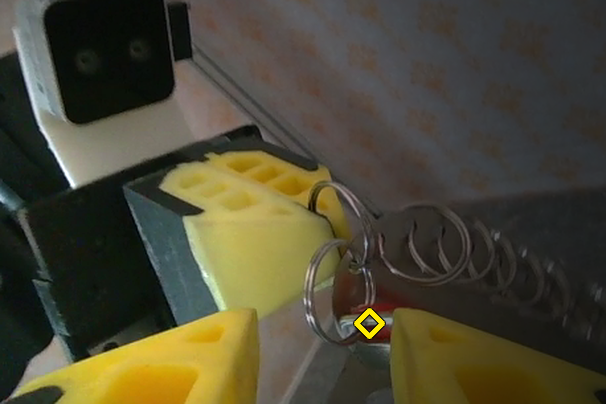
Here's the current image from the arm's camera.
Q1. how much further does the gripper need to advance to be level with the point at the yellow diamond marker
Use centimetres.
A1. 2.7 cm

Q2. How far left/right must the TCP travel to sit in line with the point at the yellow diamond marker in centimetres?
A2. right 1.1 cm

